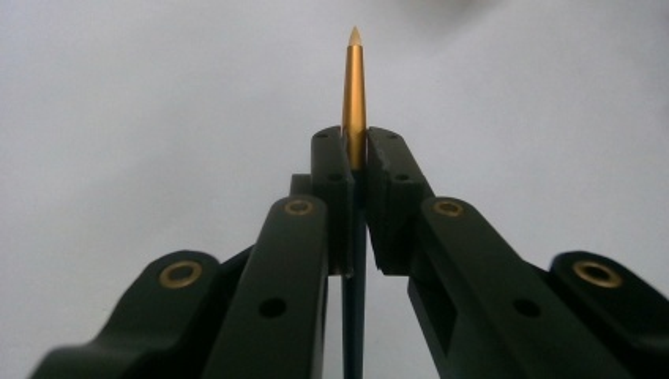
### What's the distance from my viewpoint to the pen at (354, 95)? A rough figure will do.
Roughly 0.12 metres.

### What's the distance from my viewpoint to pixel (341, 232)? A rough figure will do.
Roughly 0.08 metres.

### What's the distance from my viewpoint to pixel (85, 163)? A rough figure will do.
Roughly 0.17 metres.

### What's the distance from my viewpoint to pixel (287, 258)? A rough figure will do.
Roughly 0.06 metres.

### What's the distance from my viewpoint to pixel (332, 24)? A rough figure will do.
Roughly 0.21 metres.

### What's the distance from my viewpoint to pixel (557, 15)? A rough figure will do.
Roughly 0.24 metres.

